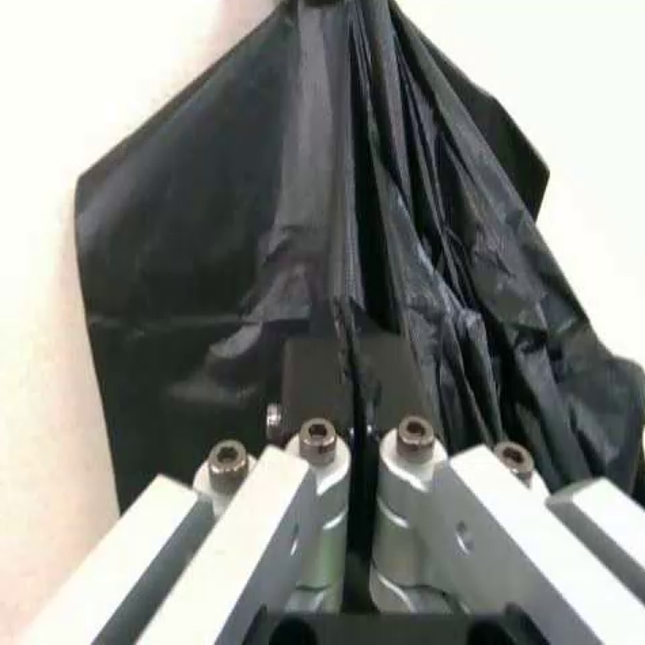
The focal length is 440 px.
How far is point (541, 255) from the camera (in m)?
0.17
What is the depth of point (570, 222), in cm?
34.5
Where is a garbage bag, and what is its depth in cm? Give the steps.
Location: (333, 166)
Opposite edges: (79, 255), (543, 241)
Span in pixels = sqrt((543 - 79)**2 + (255 - 241)**2) = 464 px
Physical span ~ 21.0 cm
Distance = focal length * physical span / span in pixels = 440 * 21.0 / 464 = 19.9 cm
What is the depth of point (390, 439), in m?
0.09
